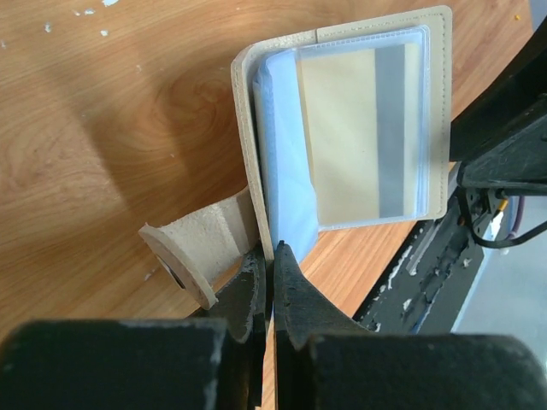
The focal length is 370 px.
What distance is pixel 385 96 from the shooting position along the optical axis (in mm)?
140

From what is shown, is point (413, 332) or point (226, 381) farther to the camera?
point (413, 332)

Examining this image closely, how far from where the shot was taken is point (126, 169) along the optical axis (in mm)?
139

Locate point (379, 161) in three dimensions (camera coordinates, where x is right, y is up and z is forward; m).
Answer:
(0.043, 0.018, 0.152)

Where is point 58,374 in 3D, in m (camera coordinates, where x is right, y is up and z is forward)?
(-0.018, -0.015, 0.031)

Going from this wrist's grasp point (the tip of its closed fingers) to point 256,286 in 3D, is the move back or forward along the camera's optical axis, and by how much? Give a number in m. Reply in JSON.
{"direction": "back", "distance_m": 0.051}

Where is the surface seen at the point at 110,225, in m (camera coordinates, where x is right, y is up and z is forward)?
(-0.060, -0.008, 0.136)

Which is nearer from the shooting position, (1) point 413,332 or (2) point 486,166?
(2) point 486,166

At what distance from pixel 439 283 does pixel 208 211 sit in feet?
0.916

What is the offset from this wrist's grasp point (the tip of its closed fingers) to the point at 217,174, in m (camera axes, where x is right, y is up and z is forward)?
(-0.025, 0.033, 0.018)

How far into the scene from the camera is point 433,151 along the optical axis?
0.481 ft

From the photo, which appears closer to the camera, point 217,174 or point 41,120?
point 41,120

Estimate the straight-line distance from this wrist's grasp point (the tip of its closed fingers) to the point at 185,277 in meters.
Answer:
0.046

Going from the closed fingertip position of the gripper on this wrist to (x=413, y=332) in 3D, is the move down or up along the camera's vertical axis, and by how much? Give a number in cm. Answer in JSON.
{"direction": "down", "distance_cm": 8.6}

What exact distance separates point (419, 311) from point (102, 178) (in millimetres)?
271

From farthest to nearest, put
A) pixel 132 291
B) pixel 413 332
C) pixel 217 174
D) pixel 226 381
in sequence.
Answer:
pixel 413 332 → pixel 217 174 → pixel 132 291 → pixel 226 381

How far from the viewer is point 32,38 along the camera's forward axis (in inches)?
4.64

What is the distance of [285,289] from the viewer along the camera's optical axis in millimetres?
97

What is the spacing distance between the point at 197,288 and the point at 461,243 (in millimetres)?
328

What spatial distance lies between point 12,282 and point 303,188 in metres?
0.108

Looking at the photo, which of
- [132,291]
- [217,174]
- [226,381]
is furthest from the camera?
[217,174]

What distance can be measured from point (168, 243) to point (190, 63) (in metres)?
0.086

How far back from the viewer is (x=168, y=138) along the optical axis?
0.496ft

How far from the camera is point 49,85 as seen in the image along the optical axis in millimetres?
121

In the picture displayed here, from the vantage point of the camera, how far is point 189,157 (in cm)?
15.8

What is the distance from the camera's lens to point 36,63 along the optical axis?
119 mm

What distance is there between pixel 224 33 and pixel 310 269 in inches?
5.16
